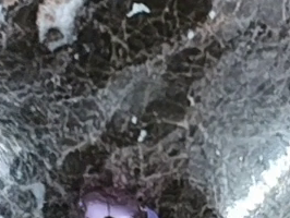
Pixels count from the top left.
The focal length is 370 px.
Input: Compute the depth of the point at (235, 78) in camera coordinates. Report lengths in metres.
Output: Around 0.107 m.
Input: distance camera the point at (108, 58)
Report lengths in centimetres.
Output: The point at (108, 58) sits about 10.3 cm away.
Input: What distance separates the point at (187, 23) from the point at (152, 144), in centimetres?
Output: Roughly 3.6 cm in a straight line.
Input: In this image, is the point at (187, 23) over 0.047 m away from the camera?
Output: Yes.
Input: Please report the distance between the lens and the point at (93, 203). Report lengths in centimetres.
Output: I'd estimate 10.0 cm.
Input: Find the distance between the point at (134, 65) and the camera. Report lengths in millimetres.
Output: 104 mm or so.
